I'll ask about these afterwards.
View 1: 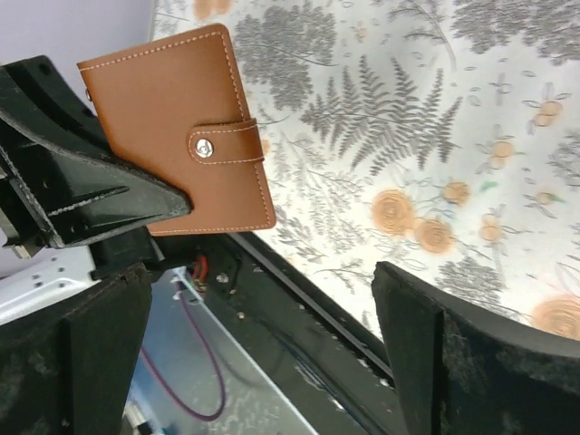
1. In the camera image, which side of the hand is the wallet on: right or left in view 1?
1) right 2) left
2
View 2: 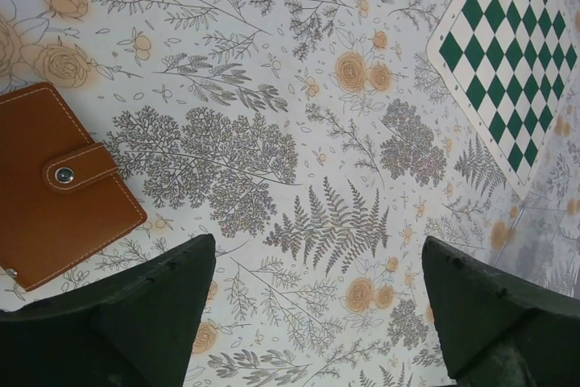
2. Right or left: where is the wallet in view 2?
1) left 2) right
1
